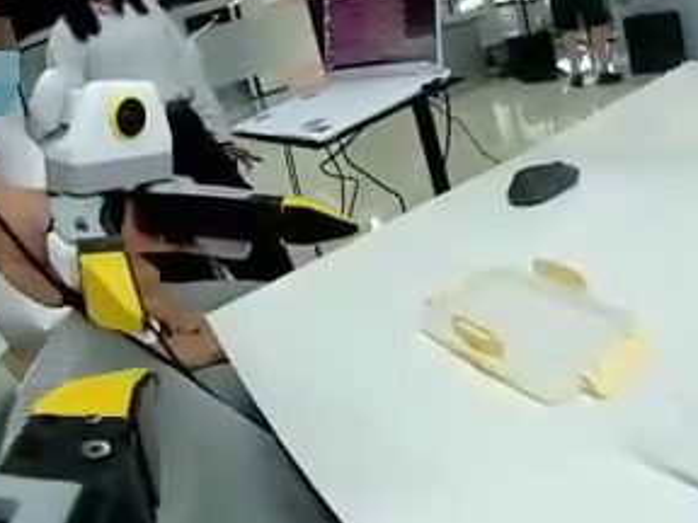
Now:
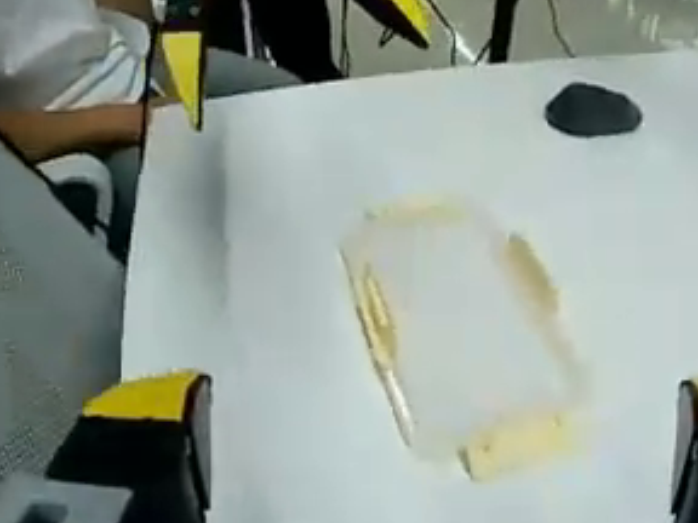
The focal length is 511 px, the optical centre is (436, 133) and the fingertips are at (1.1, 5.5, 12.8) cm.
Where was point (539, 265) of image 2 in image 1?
[563, 267]
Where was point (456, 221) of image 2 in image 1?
[490, 280]
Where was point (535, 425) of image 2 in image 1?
[619, 348]
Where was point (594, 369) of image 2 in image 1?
[635, 306]
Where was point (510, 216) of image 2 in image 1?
[525, 260]
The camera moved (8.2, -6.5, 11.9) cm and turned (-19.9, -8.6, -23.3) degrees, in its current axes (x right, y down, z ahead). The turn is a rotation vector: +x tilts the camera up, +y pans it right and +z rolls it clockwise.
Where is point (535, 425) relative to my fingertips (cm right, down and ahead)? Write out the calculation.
In image 1: (619, 348)
Lens distortion: significant, but it mostly cancels in the depth
Without the rotation = (619, 348) rotated by (19.9, 8.6, 23.3) degrees = (622, 234)
Shift in y = 234 − 425 = -191 px
Pixels from centre = 234 − 133 = 101 px
Depth = (focal length × move down − pixels from centre × move ahead) / shift = (511 × (-6.5) − 101 × 11.9) / (-191) = (-3321.5 − 1201.9) / (-191) = -4523.4 / (-191) = 23.7 cm
Right of the camera ≈ 5.3 cm
Down from the camera ≈ 15.6 cm
From the fingertips = (right, down, depth) − fingertips = (5.3, 15.6, 23.7) − (1.1, 5.5, 12.8) = (4.2, 10.1, 10.9) cm
Between the fingers? no
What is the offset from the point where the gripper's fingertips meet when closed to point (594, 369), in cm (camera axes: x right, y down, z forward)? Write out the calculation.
In image 1: (635, 306)
Lens distortion: significant, but it mostly cancels in the depth
Without the rotation = (635, 306) rotated by (19.9, 8.6, 23.3) degrees = (657, 209)
Shift in y = 209 − 369 = -160 px
Pixels from centre = 209 − 133 = 76 px
Depth = (focal length × move down − pixels from centre × move ahead) / shift = (511 × (-6.5) − 76 × 11.9) / (-160) = (-3321.5 − 904.4) / (-160) = -4225.9 / (-160) = 26.4 cm
Right of the camera ≈ 9.2 cm
Down from the camera ≈ 13.7 cm
From the fingertips = (right, down, depth) − fingertips = (9.2, 13.7, 26.4) − (1.1, 5.5, 12.8) = (8.1, 8.2, 13.6) cm
Between the fingers? no
